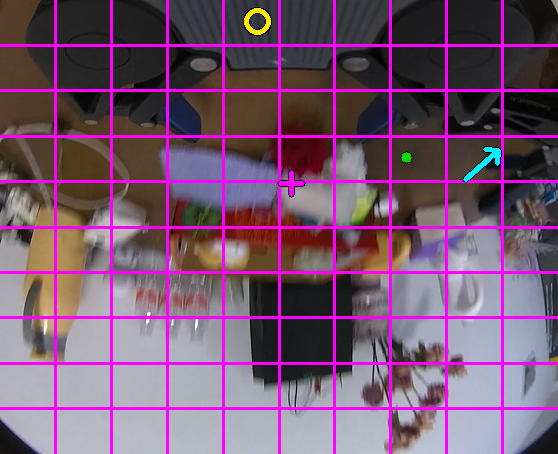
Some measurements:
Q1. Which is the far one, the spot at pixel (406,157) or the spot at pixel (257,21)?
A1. The spot at pixel (406,157)

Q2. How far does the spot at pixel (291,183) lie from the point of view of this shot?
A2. Around 276mm

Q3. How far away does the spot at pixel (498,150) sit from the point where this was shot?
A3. Around 273mm

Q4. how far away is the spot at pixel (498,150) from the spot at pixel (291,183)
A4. Around 313mm

